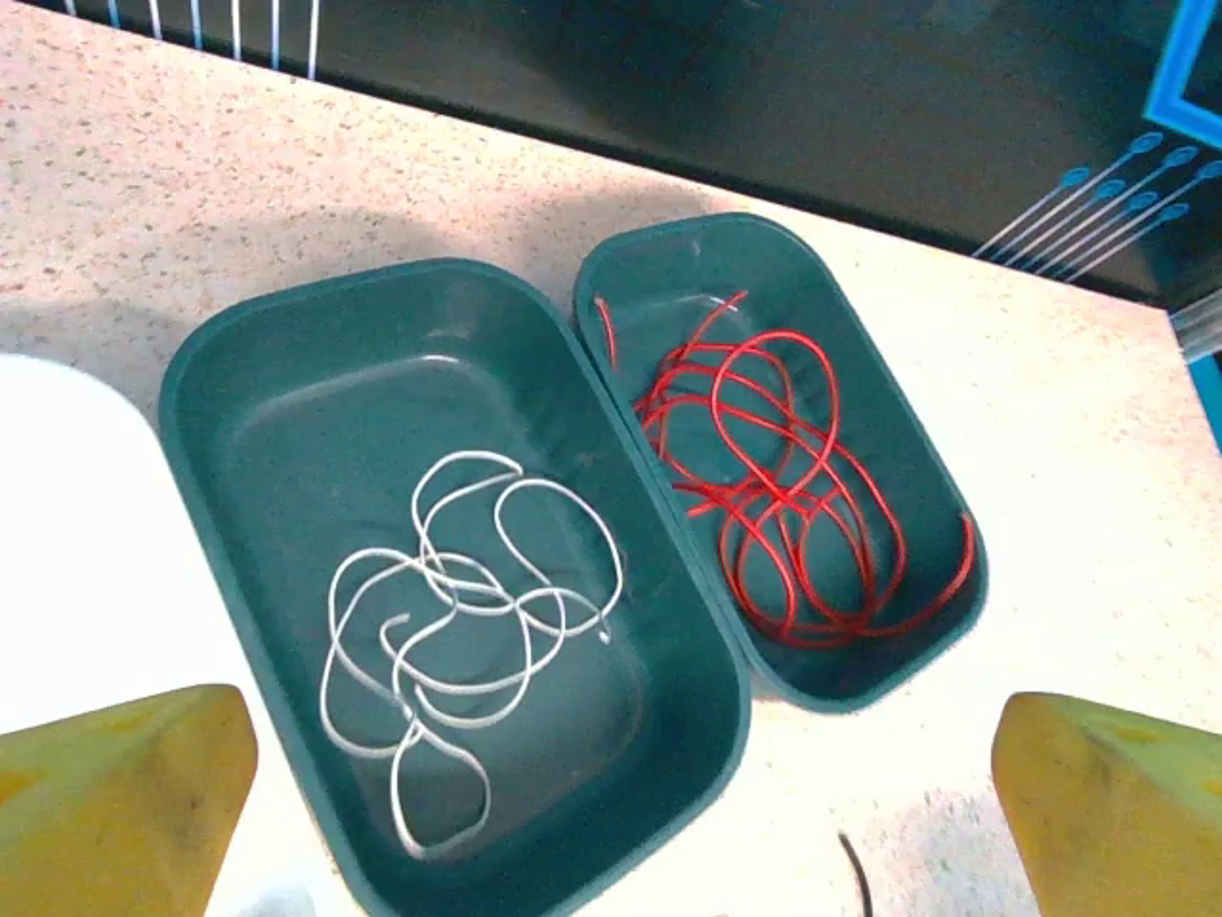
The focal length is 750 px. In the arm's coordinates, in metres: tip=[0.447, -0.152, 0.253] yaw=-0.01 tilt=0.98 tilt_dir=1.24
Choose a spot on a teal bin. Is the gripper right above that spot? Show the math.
Teal bin: at (193, 384)
Going straight down, the gripper lands at: (371, 779)
Offset right in the image ≈ -0.086 m
Offset up in the image ≈ 0.127 m
Image right, in the arm's axes = (cos(yaw), sin(yaw)) = (cos(-0.01), sin(-0.01)) = (1.000, -0.010)
Image up, in the arm's axes = (-sin(yaw), cos(yaw)) = (0.010, 1.000)
Move = offset right · image right + offset up · image up = -0.086 · (1.000, -0.010) + 0.127 · (0.010, 1.000) = (-0.085, 0.128) m
Goal = tip + move = (0.447, -0.152) + (-0.085, 0.128) = (0.362, -0.024) m
Length of the move = √((-0.085)² + 0.128²) = 0.154 m
Lined up (within 0.02 m)? 0.154 ≥ 0.02, so no
